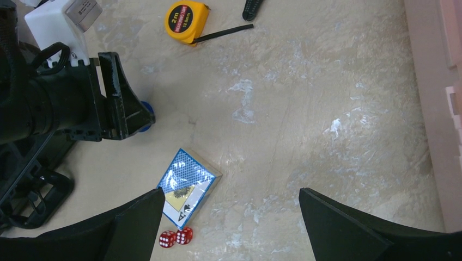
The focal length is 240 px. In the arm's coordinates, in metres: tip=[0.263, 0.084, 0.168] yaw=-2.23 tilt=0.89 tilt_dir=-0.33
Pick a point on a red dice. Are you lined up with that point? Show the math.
Red dice: at (167, 239)
Spot straight below the gripper: (279, 172)
Offset right in the image ≈ -0.153 m
Offset up in the image ≈ -0.095 m
Image right, in the arm's axes = (cos(yaw), sin(yaw)) = (cos(-2.23), sin(-2.23)) = (-0.612, -0.790)
Image up, in the arm's axes = (-sin(yaw), cos(yaw)) = (0.790, -0.612)
Move = offset right × image right + offset up × image up = -0.153 × (-0.612, -0.790) + (-0.095) × (0.790, -0.612) = (0.019, 0.179) m
Goal = tip + move = (0.263, 0.084) + (0.019, 0.179) = (0.282, 0.263) m
Distance to move = √(0.019² + 0.179²) = 0.180 m
Lined up (within 0.02 m)? 0.180 ≥ 0.02, so no
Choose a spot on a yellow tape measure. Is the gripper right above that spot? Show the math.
Yellow tape measure: at (187, 16)
Spot straight below the gripper: (279, 172)
Offset right in the image ≈ -0.116 m
Offset up in the image ≈ 0.213 m
Image right, in the arm's axes = (cos(yaw), sin(yaw)) = (cos(-2.23), sin(-2.23)) = (-0.612, -0.790)
Image up, in the arm's axes = (-sin(yaw), cos(yaw)) = (0.790, -0.612)
Move = offset right × image right + offset up × image up = -0.116 × (-0.612, -0.790) + 0.213 × (0.790, -0.612) = (0.239, -0.039) m
Goal = tip + move = (0.263, 0.084) + (0.239, -0.039) = (0.502, 0.045) m
Distance to move = √(0.239² + (-0.039)²) = 0.242 m
Lined up (within 0.02 m)? 0.242 ≥ 0.02, so no
